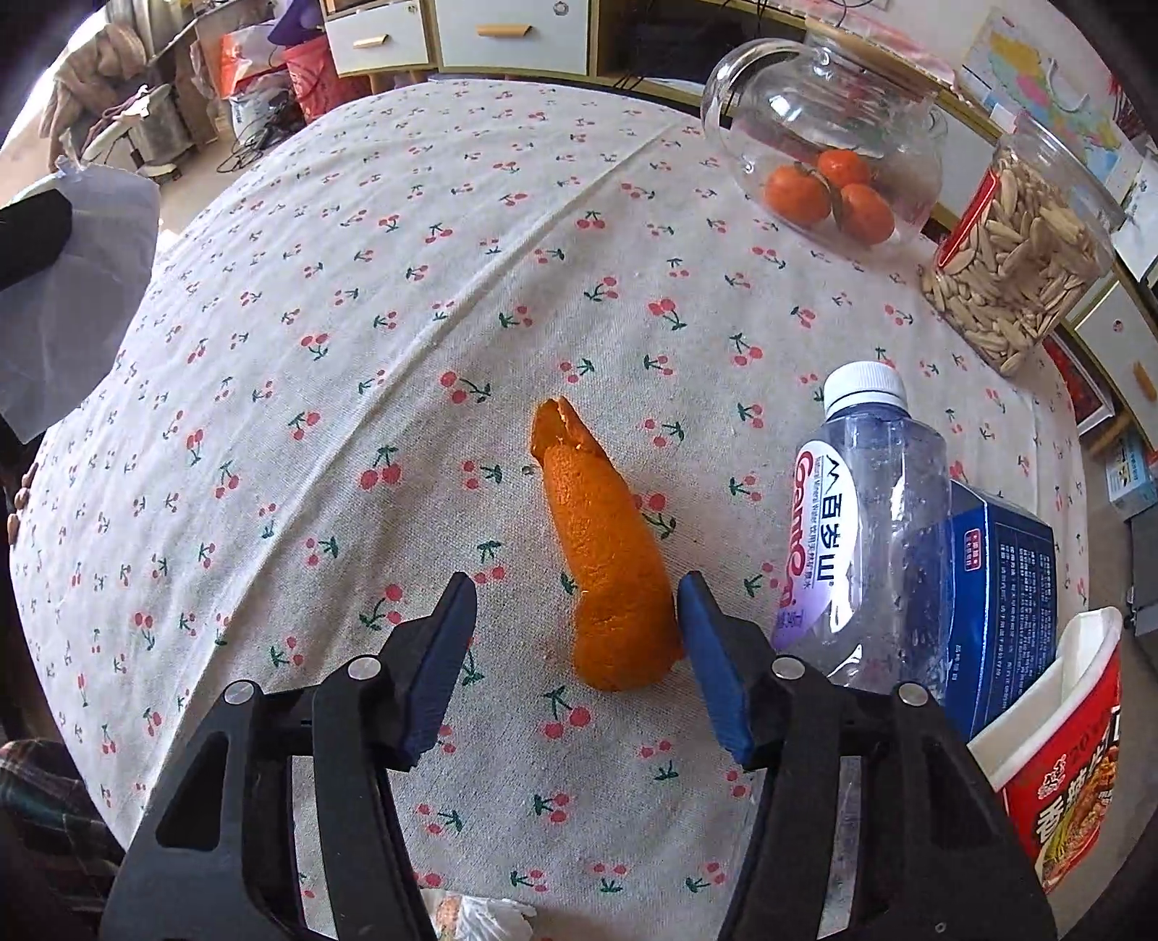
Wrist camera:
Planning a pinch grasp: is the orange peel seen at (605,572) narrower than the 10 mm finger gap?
No.
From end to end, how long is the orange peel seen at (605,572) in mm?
Roughly 81 mm.
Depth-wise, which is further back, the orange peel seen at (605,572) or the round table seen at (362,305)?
The round table.
